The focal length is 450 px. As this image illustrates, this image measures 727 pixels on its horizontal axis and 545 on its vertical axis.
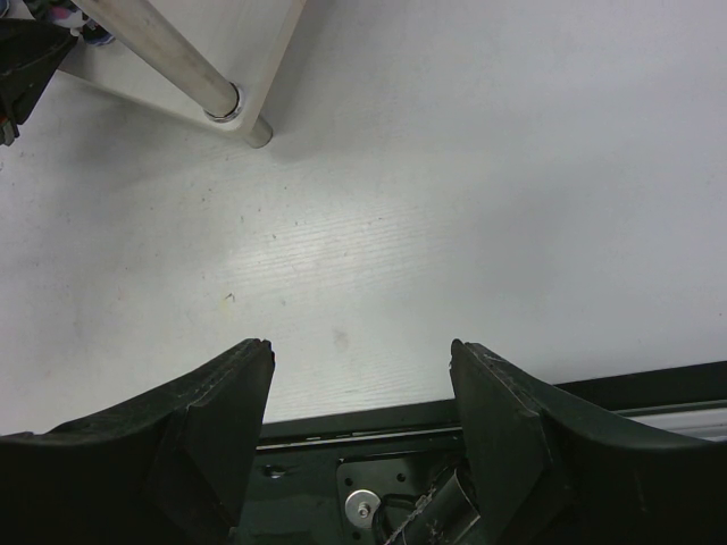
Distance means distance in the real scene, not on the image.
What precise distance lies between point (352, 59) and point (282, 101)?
0.067 m

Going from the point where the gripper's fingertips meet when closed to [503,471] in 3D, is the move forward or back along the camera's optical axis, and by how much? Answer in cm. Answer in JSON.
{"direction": "back", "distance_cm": 5.2}

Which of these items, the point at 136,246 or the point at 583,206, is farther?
the point at 136,246

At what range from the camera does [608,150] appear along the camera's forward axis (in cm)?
32.3

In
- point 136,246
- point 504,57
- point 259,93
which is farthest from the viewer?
point 136,246

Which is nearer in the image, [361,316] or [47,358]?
[361,316]

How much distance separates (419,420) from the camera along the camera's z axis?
33.6cm

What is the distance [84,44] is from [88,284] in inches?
7.62

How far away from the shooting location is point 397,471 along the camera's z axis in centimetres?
32.9

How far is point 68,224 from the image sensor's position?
0.397 meters

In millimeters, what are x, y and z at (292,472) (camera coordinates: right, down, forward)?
(-54, 159, 351)

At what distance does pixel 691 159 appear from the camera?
0.314 meters

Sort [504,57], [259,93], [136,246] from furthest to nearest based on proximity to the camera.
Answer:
[136,246] → [504,57] → [259,93]

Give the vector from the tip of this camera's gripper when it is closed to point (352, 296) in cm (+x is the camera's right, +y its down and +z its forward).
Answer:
(-0.4, 0.1, 20.0)

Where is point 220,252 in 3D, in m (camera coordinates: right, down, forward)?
(-0.116, -0.015, 0.371)

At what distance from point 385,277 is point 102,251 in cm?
25.1

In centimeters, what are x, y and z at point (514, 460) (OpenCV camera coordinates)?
(3.1, 3.9, 9.1)

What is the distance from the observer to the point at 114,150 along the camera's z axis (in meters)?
0.394

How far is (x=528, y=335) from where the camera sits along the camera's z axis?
0.326m

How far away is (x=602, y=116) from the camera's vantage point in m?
0.325

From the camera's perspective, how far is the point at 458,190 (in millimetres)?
340

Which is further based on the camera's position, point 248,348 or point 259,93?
point 259,93

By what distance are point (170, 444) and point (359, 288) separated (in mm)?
277

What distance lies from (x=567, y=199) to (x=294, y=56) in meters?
0.246

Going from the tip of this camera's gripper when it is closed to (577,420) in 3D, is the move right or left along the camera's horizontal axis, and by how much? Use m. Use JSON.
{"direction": "right", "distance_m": 0.041}

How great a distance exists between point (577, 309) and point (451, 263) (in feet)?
0.314

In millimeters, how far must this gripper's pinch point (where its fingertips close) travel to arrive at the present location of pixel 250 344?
34
